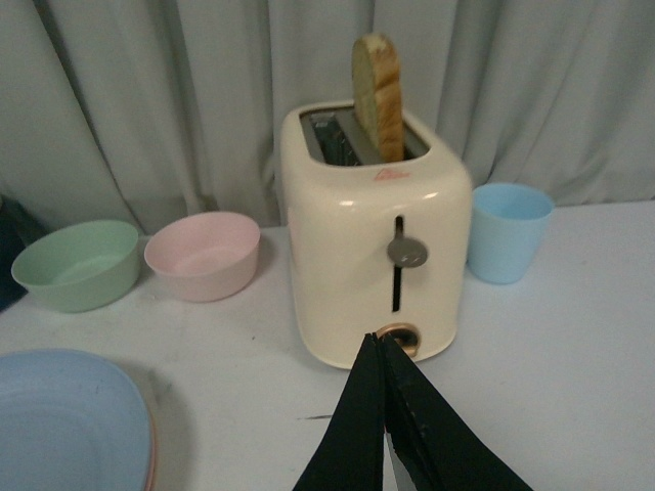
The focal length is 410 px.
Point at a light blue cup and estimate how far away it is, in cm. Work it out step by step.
Position in the image: (498, 242)
Edges: (506, 283), (515, 184)
Span in the image = sqrt((515 - 506)^2 + (283 - 184)^2) = 99 px
Real span ≈ 10.2 cm
Depth = focal length * real span / span in the image = 410 * 10.2 / 99 = 42.2 cm
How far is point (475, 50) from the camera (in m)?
0.41
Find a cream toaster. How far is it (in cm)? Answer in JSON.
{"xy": [379, 230], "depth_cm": 24.9}
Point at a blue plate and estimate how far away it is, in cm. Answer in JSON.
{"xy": [76, 432], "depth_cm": 29.2}
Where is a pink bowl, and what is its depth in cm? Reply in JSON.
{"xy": [203, 256], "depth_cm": 47.2}
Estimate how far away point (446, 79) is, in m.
0.41
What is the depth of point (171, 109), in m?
0.39
